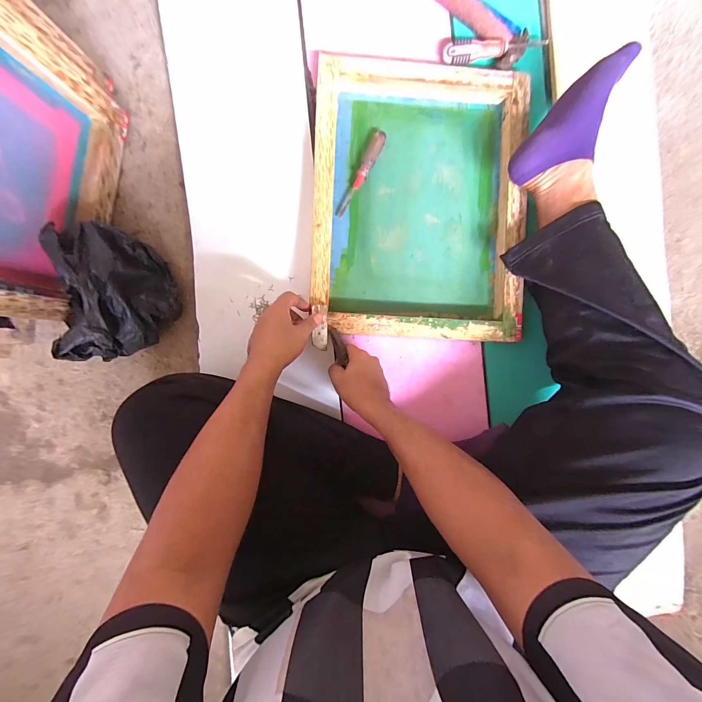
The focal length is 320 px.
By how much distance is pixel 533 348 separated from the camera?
0.549 meters

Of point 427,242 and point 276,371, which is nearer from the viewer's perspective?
point 276,371

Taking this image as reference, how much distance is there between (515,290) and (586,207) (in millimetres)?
153

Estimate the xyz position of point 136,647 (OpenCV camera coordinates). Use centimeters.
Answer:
(-15.4, 21.3, 22.7)

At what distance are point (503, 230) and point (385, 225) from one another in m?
0.210

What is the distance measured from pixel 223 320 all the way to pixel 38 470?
413 millimetres

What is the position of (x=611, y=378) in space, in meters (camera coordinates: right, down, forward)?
(0.352, 0.037, 0.428)

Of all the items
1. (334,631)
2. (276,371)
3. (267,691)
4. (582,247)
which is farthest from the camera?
(582,247)

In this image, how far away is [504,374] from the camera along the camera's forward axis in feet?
1.905

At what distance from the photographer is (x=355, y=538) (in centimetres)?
48.6

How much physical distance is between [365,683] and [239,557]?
23.7cm

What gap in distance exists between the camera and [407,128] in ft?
1.864

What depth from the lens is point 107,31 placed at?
0.545 metres

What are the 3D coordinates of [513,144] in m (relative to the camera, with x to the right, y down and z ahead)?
(0.281, -0.358, 0.548)

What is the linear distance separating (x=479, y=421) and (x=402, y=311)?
0.800ft

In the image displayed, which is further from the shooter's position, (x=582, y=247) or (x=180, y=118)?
(x=180, y=118)

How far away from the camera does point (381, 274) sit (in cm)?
57.8

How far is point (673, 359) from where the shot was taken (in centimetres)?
39.1

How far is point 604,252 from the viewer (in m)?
0.477

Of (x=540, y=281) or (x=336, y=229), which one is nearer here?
(x=540, y=281)

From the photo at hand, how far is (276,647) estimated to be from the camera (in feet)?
0.908

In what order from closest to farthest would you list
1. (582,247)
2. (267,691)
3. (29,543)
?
(267,691) → (582,247) → (29,543)

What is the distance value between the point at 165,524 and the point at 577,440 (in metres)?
0.496
